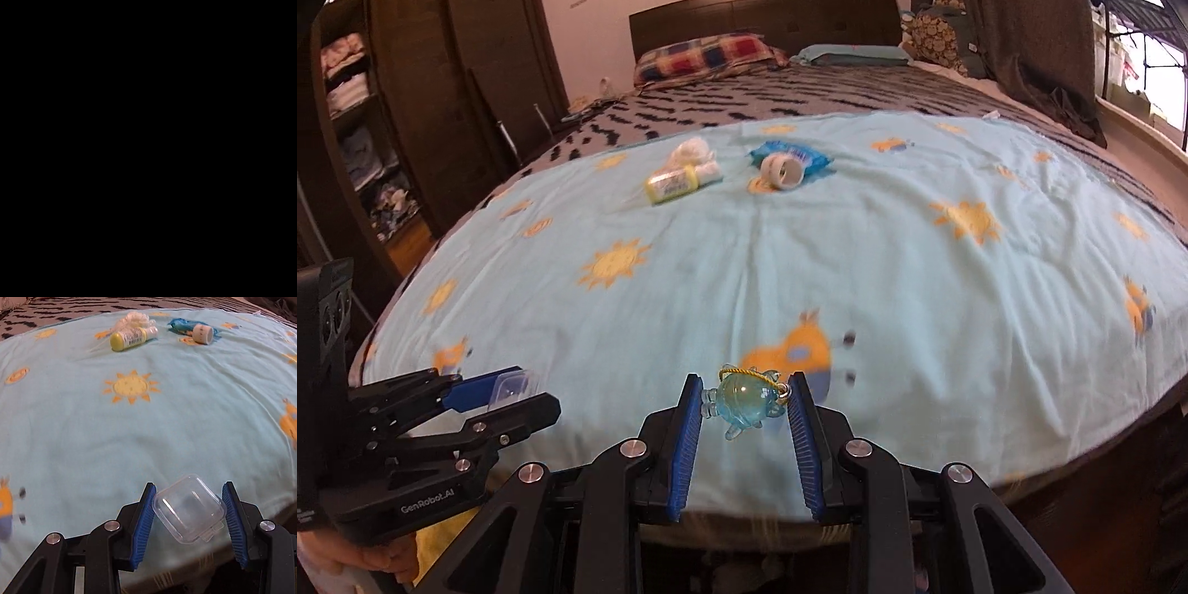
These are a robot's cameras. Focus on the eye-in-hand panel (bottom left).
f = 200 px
depth of the blue wrapper at (186,324): 31.5 cm
distance camera to the bed at (157,429): 16.8 cm
Euclidean distance the bed at (157,429) to the yellow bottle at (133,337): 19.0 cm
direct distance the white fluffy wad at (134,320)–the white tape roll at (202,333): 11.6 cm
estimated depth of the yellow bottle at (133,337): 27.8 cm
real distance the point at (198,416) to the blue wrapper at (186,324): 23.8 cm
